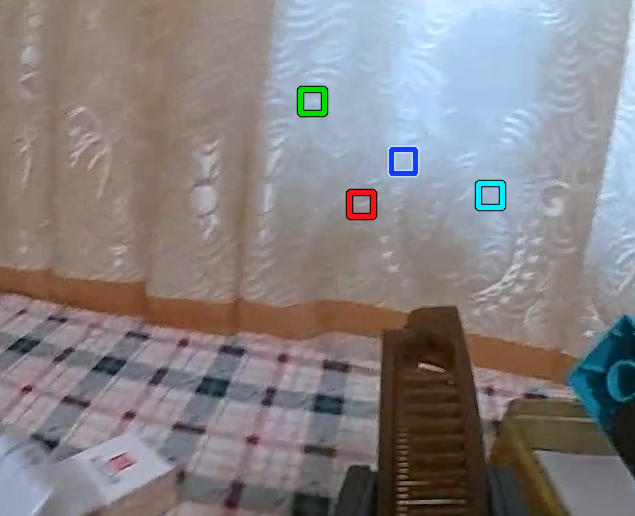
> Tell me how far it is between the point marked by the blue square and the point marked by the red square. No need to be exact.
2 inches.
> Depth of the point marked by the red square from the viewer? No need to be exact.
17 inches.
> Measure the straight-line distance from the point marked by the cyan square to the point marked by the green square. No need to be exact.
6 inches.
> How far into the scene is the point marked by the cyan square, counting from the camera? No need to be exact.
16 inches.
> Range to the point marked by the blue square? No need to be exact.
17 inches.
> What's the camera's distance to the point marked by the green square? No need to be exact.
15 inches.
